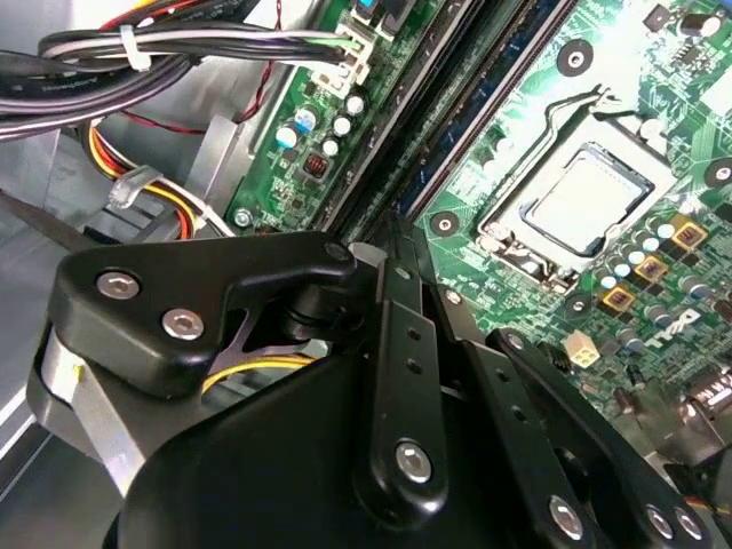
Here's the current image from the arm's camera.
### If I'm looking through this camera, how far away is the spot at pixel x=706, y=133 (centimeters)?
16 cm.

### the depth at the spot at pixel x=143, y=261 (centimeters)?
8 cm.

### If I drew a straight line from the spot at pixel x=706, y=133 to the spot at pixel x=167, y=164, how long would it be (centimeters)?
21 cm.

### What is the depth separation between the spot at pixel x=427, y=345 and the spot at pixel x=88, y=92, the farther of the two (centimeters)?
2 cm.

### Camera-to-spot at pixel x=167, y=164 range (centimeters)?
20 cm.

### is the spot at pixel x=327, y=134 further away than 7.1 cm from cam
Return a boolean.
True

### does the camera sit more than 8.7 cm from the spot at pixel x=581, y=240
Return a boolean.
True

